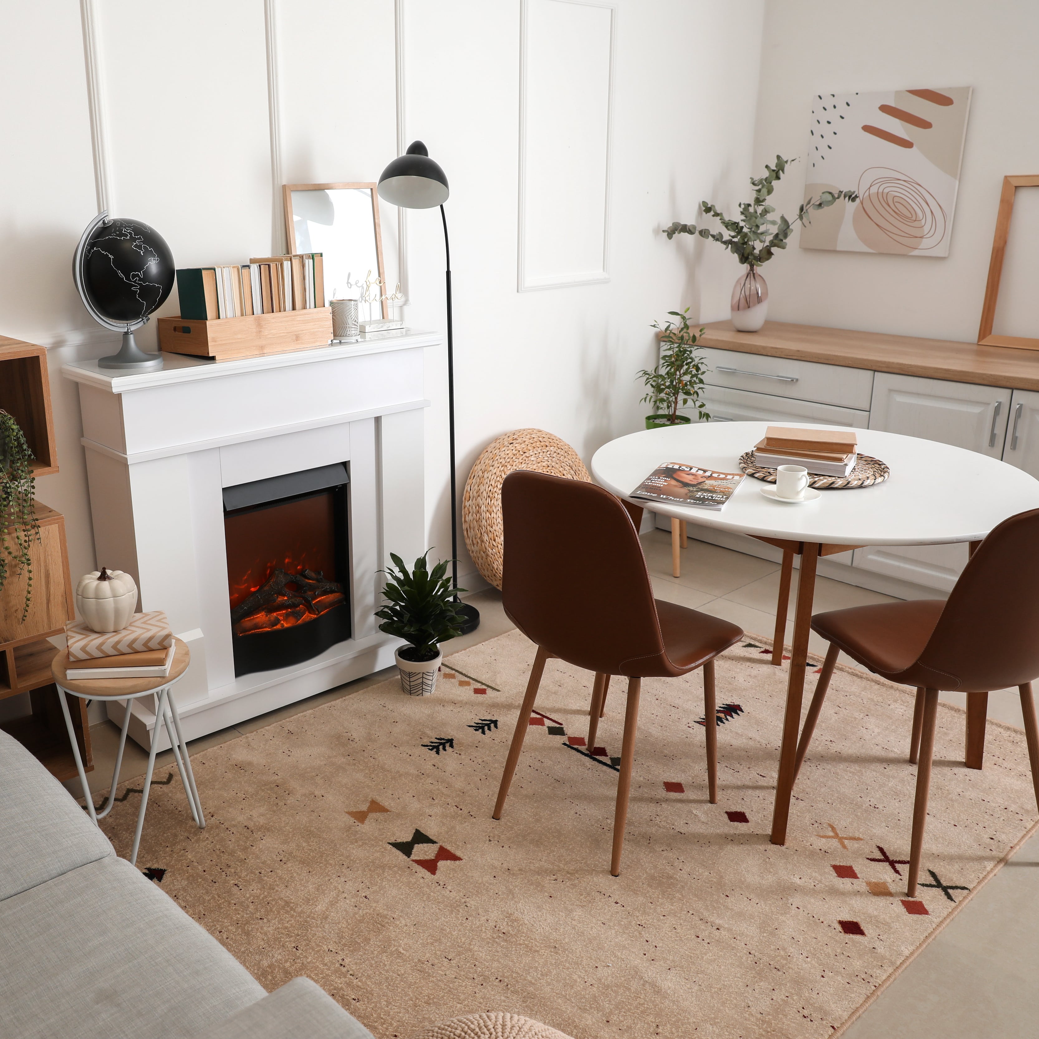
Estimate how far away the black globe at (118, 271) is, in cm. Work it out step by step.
Edge pixels: (124, 218), (124, 331)
True size ≈ 28.6 cm
Size in pixels = 331 - 218 = 113 px
Focal length ≈ 1010 px
Depth = focal length · true size / size in pixels = 1010 · 28.6 / 113 = 255.6 cm
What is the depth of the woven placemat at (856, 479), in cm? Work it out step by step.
Edge pixels: (741, 469), (889, 471)
True size ≈ 37.3 cm
Size in pixels = √((889 - 741)² + (471 - 469)²) = 148 px
Depth = focal length · true size / size in pixels = 1010 · 37.3 / 148 = 254.5 cm
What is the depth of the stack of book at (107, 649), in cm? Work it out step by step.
Edge pixels: (67, 646), (174, 643)
True size ≈ 23.7 cm
Size in pixels = √((174 - 67)² + (646 - 643)²) = 107 px
Depth = focal length · true size / size in pixels = 1010 · 23.7 / 107 = 223.7 cm
